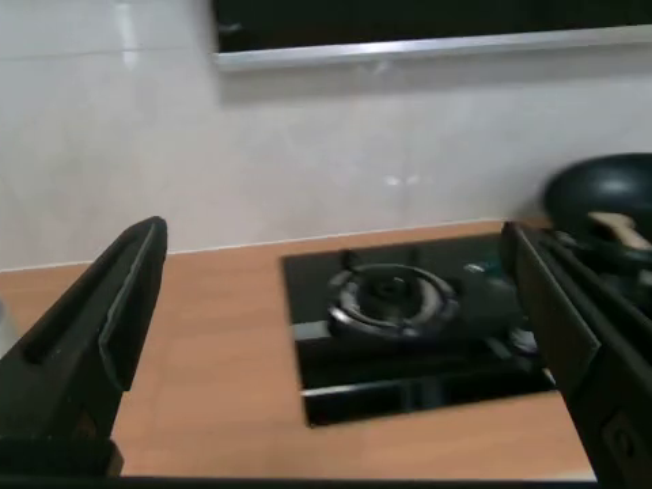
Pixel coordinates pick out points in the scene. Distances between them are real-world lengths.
[request] Please estimate how far point (481, 299) lies from point (102, 237).
[reply] 69.1 centimeters
[request] Length of the straight line joining point (253, 287) and point (19, 262)?
[reply] 49.8 centimeters
[request] Does the gap between the lens and point (344, 342) exceed 30 centimeters? Reply YES or NO.
[reply] YES
[request] Distance from camera: which is greater, point (253, 29) or point (253, 287)?
[reply] point (253, 287)
